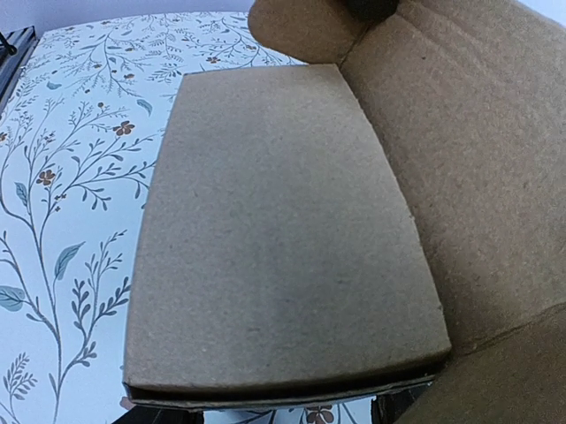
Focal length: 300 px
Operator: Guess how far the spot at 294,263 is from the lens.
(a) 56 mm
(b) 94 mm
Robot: (a) 56 mm
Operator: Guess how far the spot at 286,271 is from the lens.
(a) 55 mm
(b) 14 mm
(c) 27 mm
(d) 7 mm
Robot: (a) 55 mm
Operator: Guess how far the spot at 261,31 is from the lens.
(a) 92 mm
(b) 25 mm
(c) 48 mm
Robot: (a) 92 mm
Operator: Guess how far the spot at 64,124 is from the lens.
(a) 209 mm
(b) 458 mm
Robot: (a) 209 mm
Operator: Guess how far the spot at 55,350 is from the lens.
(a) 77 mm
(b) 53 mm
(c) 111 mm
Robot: (c) 111 mm
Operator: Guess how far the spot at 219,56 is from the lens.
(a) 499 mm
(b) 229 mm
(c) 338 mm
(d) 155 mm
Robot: (c) 338 mm
